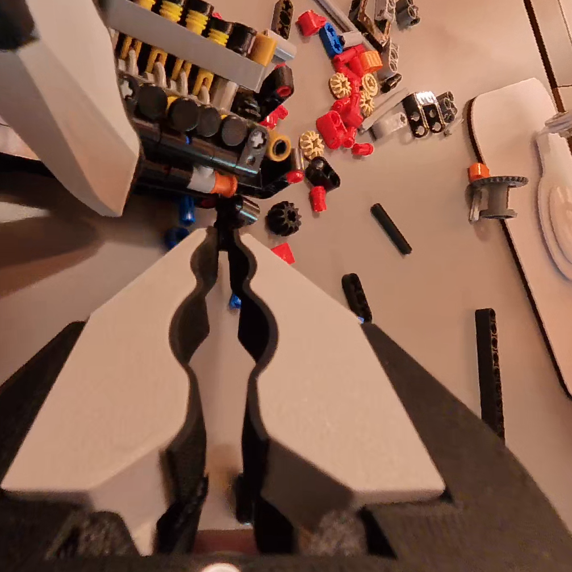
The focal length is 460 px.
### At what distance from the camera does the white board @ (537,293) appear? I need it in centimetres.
33.0 centimetres

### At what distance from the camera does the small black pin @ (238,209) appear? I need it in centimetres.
14.5 centimetres

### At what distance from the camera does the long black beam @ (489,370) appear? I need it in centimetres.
26.3 centimetres

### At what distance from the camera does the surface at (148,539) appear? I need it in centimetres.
11.7 centimetres

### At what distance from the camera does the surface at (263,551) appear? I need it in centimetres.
15.0 centimetres

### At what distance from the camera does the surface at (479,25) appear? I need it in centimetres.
35.7 centimetres

